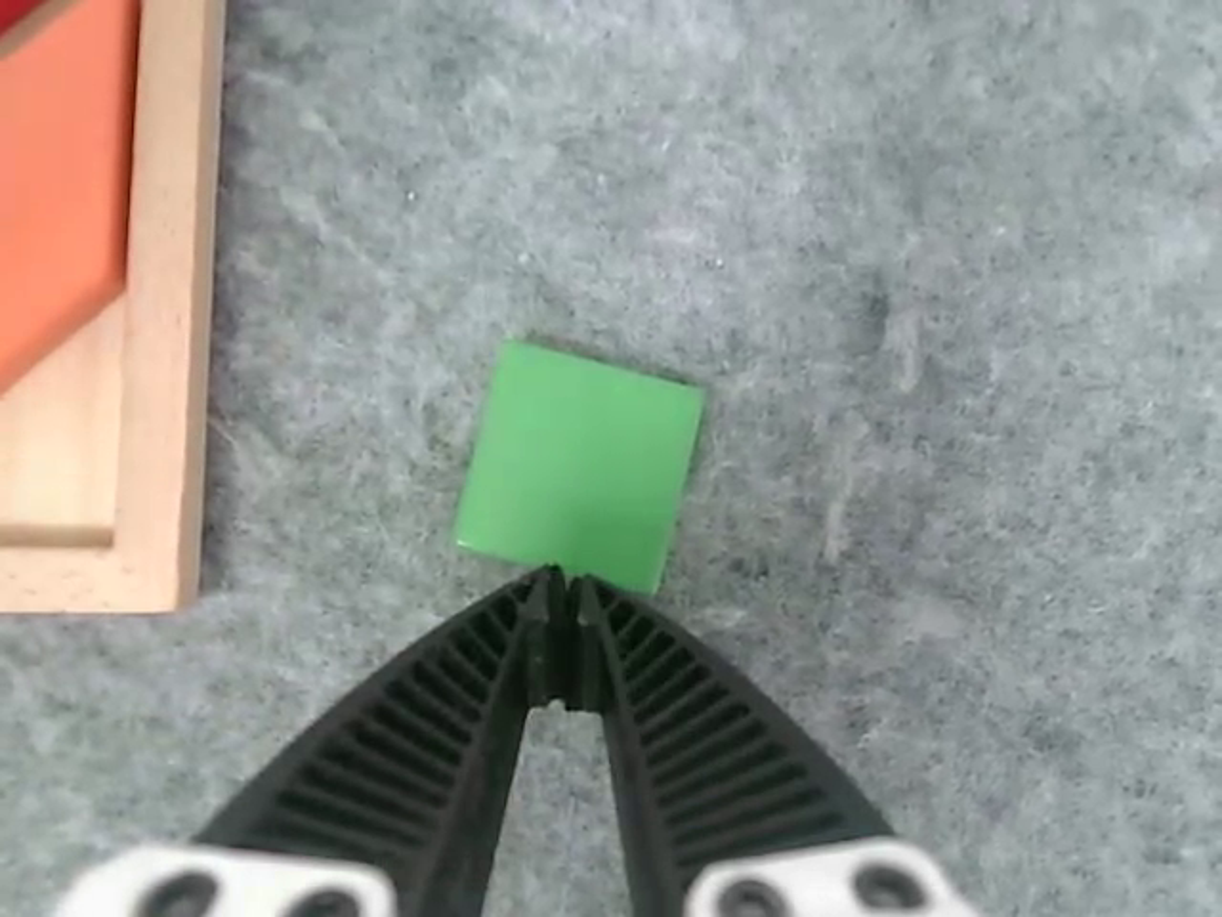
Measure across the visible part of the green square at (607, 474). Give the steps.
Real span ≈ 3.6 cm
Opposite edges: (478, 441), (681, 494)
Span in the image = √((681 − 478)² + (494 − 441)²) = 210 px
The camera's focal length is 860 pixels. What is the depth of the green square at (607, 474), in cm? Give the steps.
Distance from the camera = focal length × real span ÷ span in the image = 860 × 3.6 ÷ 210 = 14.7 cm
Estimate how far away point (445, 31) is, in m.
0.150
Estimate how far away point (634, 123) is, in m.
0.154
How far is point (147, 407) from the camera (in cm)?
13.1
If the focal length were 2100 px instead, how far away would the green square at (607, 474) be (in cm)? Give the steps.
Distance from the camera = focal length × real span ÷ span in the image = 2100 × 3.6 ÷ 210 = 36.0 cm
